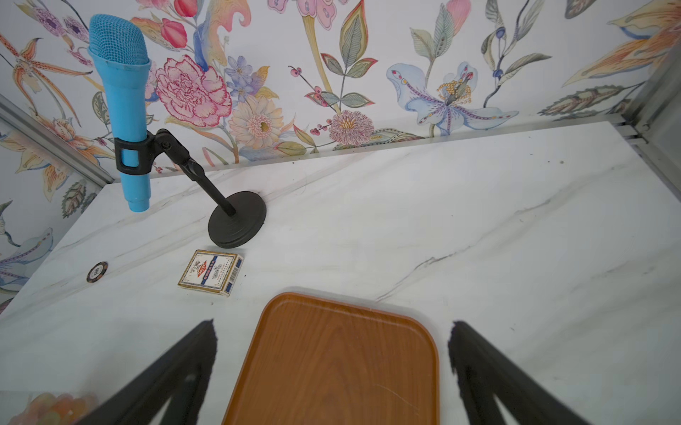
**Question:** Under 0.2m from the camera, the card box @ <211, 273>?
A. Yes B. No
**Answer:** B. No

**Question:** Distance between the poker chip @ <97, 271> and the blue microphone @ <121, 103> please
A. 0.395m B. 0.644m
**Answer:** A. 0.395m

**Question:** What's the depth of the poker chip @ <97, 271> in this frame?
A. 1.048m B. 0.321m C. 0.706m D. 0.476m
**Answer:** D. 0.476m

**Question:** What's the distance between the card box @ <211, 273> and the spot at <493, 123>?
A. 1.130m B. 0.551m C. 2.318m D. 0.269m
**Answer:** B. 0.551m

**Question:** The blue microphone @ <121, 103> is how far from the camera?
A. 0.056m B. 0.261m C. 0.156m D. 0.094m
**Answer:** B. 0.261m

**Question:** What's farther from the viewpoint: the spot at <350, 15> or the spot at <493, 123>?
A. the spot at <493, 123> B. the spot at <350, 15>
**Answer:** A. the spot at <493, 123>

